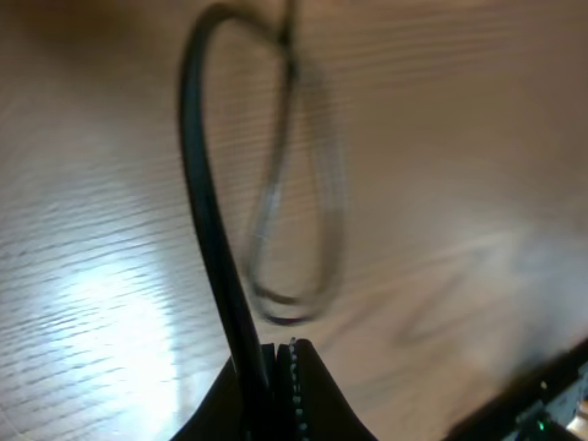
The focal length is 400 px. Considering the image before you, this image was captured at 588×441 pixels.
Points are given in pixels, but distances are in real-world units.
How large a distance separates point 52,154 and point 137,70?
4.7 cm

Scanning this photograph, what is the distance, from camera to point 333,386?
0.071 m

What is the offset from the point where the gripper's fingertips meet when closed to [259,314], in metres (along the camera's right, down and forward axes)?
(-0.015, 0.020, 0.132)

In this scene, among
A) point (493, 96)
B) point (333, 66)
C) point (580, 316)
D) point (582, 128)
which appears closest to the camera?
point (333, 66)

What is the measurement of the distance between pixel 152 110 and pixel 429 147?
0.564 ft

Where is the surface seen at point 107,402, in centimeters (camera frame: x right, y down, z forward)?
(-9.4, 9.1, 19.4)

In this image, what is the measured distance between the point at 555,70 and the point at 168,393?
34.3cm

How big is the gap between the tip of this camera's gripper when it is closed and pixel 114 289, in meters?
0.114

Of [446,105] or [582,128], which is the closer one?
[446,105]

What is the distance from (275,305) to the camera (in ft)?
0.757

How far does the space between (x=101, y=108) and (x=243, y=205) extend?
0.078 m

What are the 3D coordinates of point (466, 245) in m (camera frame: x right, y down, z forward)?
(0.131, 0.019, 0.310)

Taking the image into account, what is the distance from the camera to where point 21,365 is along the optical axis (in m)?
0.167

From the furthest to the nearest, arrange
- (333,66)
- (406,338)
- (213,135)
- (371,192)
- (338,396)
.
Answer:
(406,338) > (371,192) > (333,66) > (213,135) > (338,396)

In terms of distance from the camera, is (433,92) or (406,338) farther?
(406,338)

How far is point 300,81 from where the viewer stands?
195 millimetres

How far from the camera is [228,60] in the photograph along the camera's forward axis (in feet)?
0.571

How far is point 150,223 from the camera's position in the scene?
178 mm

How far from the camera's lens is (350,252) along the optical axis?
249 millimetres

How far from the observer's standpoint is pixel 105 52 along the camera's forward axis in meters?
0.149

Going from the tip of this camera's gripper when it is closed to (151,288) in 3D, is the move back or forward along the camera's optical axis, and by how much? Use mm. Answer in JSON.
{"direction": "forward", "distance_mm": 93}

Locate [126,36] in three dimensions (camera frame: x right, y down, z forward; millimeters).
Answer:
(-65, -72, 151)

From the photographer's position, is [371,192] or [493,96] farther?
[493,96]

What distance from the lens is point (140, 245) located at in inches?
7.04

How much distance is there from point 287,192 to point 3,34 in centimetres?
13.4

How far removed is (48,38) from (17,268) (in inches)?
3.54

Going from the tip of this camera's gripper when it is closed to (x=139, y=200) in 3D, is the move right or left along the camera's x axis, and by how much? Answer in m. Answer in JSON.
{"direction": "left", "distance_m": 0.063}
